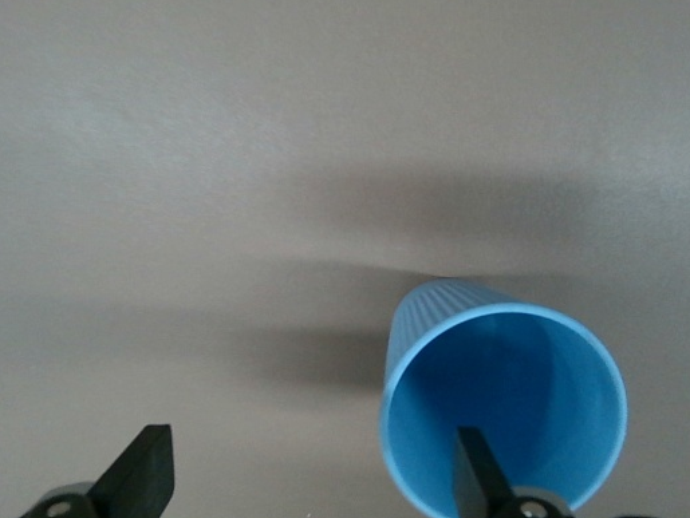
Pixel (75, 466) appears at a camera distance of 0.285 meters.
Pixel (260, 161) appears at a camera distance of 0.256 meters.
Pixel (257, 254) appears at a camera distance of 0.265 meters.
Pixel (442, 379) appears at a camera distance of 0.272 meters.
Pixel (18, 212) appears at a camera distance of 0.259 meters.
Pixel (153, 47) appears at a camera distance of 0.246 meters.
